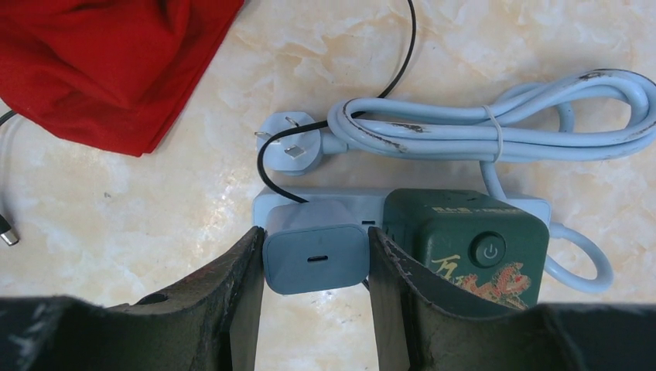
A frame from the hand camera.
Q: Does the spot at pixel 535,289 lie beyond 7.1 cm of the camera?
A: Yes.
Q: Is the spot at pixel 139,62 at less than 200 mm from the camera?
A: Yes.
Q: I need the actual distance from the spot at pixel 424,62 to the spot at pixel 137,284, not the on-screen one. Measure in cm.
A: 22.8 cm.
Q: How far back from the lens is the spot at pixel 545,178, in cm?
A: 21.9 cm.
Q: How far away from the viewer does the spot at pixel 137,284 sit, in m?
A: 0.215 m.
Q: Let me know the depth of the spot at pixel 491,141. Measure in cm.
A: 17.6 cm.
